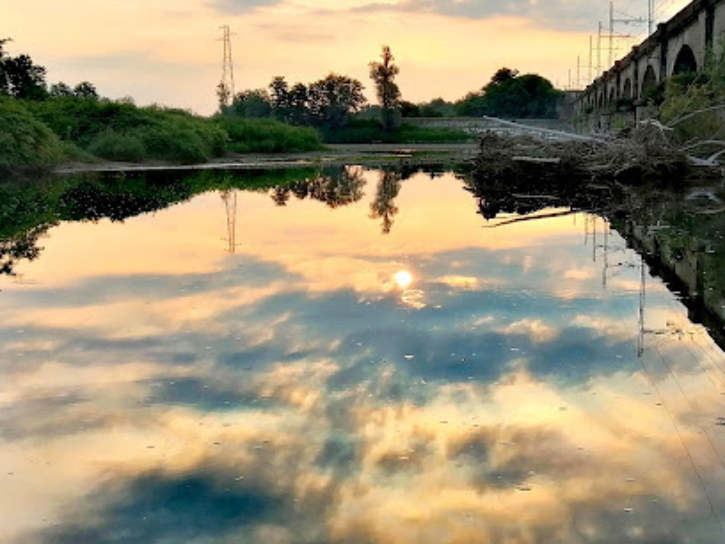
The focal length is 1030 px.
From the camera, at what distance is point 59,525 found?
4312mm

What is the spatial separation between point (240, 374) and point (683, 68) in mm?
50216

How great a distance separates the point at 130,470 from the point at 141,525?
2.53ft

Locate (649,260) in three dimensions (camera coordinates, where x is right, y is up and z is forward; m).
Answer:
(3.42, 0.13, 12.36)

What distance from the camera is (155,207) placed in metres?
22.5

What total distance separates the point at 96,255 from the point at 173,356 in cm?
683

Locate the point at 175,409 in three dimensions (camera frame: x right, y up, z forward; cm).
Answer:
(-111, -82, 610)

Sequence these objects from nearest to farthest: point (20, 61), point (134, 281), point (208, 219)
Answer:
point (134, 281), point (208, 219), point (20, 61)

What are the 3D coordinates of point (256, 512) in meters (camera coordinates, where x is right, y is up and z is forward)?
(-0.45, -1.03, 4.40)

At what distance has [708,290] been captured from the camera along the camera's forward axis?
32.9ft

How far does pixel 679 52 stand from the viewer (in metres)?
51.5

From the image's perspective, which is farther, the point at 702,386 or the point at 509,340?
the point at 509,340

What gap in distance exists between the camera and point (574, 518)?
431 centimetres

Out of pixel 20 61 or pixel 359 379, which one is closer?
pixel 359 379

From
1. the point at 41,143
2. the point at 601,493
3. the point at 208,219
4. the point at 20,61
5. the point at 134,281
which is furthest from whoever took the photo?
the point at 20,61

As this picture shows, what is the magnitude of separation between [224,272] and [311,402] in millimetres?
5971

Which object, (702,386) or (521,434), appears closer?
(521,434)

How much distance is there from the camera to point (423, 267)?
12.3m

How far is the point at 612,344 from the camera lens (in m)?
7.83

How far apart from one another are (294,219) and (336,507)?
14.8 metres

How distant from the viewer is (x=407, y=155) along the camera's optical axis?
5948 cm

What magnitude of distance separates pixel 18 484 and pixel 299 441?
142cm

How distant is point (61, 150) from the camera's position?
41614mm
